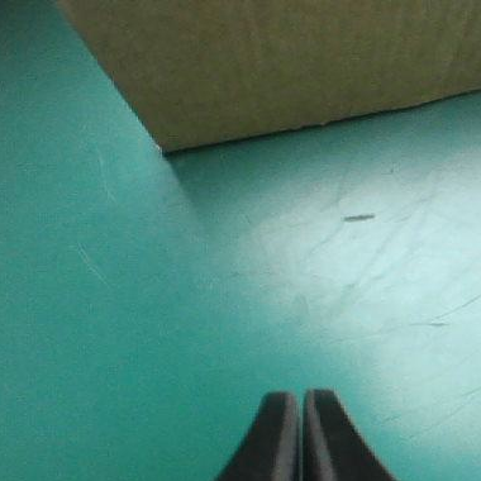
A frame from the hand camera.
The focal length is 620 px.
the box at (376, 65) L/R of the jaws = Right
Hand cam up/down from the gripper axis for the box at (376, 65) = Up
